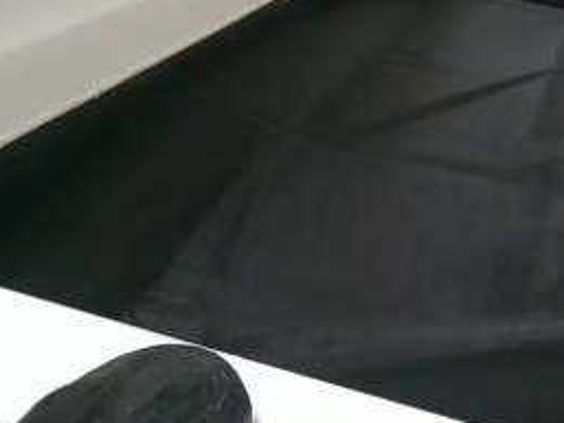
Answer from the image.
### How far is the point at [488, 110] from where the picture was taken in centimeters? No need to be exact. Digits only.
33

### Which has the larger depth value, the point at [532, 275] or the point at [172, 163]?
point at [172, 163]

### Is the distance from the camera to the point at [286, 44] greater than the distance to the point at [240, 200]?
yes

